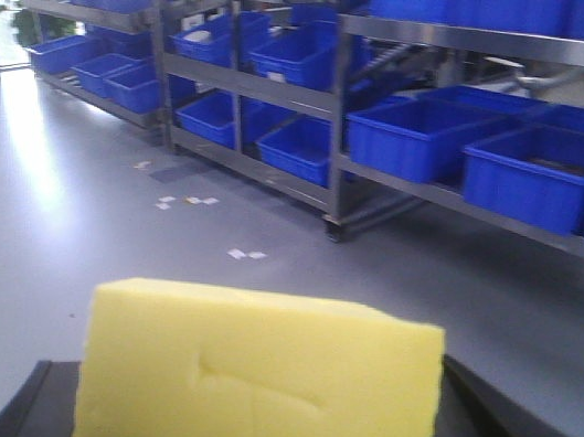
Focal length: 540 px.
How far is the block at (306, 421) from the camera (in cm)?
8.9
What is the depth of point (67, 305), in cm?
191.0
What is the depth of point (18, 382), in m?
1.592
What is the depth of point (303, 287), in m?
1.960
